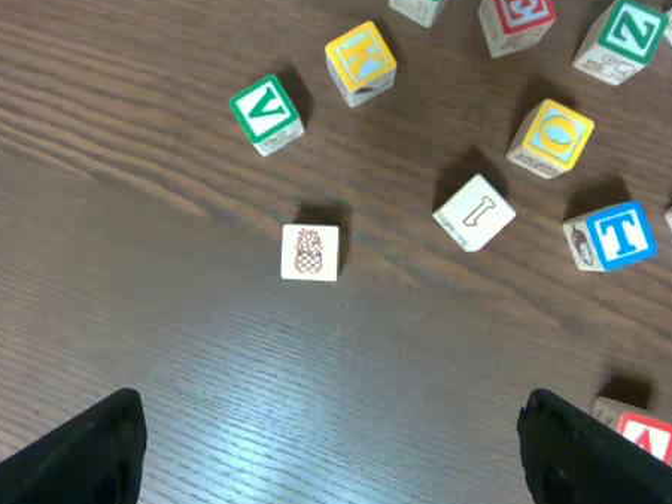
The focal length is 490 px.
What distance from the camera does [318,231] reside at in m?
0.262

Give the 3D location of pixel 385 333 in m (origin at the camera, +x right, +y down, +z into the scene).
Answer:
(0.029, 0.048, 0.290)

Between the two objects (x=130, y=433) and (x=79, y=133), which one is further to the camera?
(x=79, y=133)

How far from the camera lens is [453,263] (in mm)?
289

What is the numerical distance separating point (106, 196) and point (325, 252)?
147mm

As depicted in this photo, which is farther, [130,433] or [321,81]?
[321,81]

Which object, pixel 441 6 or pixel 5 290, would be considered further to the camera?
pixel 5 290

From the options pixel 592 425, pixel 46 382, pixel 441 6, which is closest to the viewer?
pixel 592 425

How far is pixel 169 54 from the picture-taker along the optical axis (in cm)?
29.9

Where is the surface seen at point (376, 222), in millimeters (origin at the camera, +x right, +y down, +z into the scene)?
(24, -18, 291)

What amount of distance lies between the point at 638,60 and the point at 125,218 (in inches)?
12.03

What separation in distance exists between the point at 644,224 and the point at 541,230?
5.2 centimetres

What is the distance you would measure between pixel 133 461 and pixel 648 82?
12.91 inches

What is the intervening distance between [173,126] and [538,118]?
0.699 feet

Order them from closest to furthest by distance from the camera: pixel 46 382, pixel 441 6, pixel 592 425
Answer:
pixel 592 425 → pixel 441 6 → pixel 46 382

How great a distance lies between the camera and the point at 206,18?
0.980 feet

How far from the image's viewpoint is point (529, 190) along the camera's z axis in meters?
0.288

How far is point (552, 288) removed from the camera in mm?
286

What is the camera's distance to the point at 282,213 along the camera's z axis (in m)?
0.294

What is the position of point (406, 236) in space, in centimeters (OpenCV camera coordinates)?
(4.2, -0.9, 29.1)

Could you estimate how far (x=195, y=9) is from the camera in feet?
0.981

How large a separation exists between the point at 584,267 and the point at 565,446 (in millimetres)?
229

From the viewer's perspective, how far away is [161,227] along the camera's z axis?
0.975 ft
